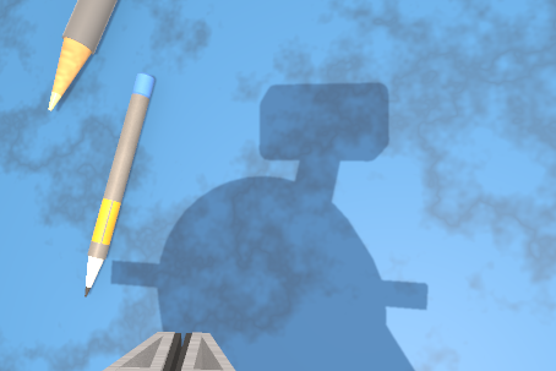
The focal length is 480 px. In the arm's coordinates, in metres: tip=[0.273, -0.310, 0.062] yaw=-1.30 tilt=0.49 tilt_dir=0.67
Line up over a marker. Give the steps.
Marker: pixel (94, 6)
Going straight down, the gripper lands at: (274, 318)
Offset right in the image ≈ -0.090 m
Offset up in the image ≈ 0.150 m
Image right, in the arm's axes = (cos(yaw), sin(yaw)) = (cos(-1.30), sin(-1.30)) = (0.267, -0.964)
Image up, in the arm's axes = (-sin(yaw), cos(yaw)) = (0.964, 0.267)
Move = offset right * image right + offset up * image up = -0.090 * (0.267, -0.964) + 0.150 * (0.964, 0.267) = (0.121, 0.127) m
Target = tip + move = (0.273, -0.310) + (0.121, 0.127) = (0.394, -0.183) m
Distance to move = sqrt(0.121^2 + 0.127^2) = 0.175 m
Already lined up (within 0.02 m)? 0.175 >= 0.02, so no
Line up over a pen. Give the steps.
Pen: pixel (118, 176)
Going straight down, the gripper lands at: (274, 318)
Offset right in the image ≈ -0.076 m
Offset up in the image ≈ 0.065 m
Image right, in the arm's axes = (cos(yaw), sin(yaw)) = (cos(-1.30), sin(-1.30)) = (0.267, -0.964)
Image up, in the arm's axes = (-sin(yaw), cos(yaw)) = (0.964, 0.267)
Move = offset right * image right + offset up * image up = -0.076 * (0.267, -0.964) + 0.065 * (0.964, 0.267) = (0.042, 0.091) m
Target = tip + move = (0.273, -0.310) + (0.042, 0.091) = (0.315, -0.219) m
Distance to move = sqrt(0.042^2 + 0.091^2) = 0.100 m
Already lined up (within 0.02 m)? 0.100 >= 0.02, so no
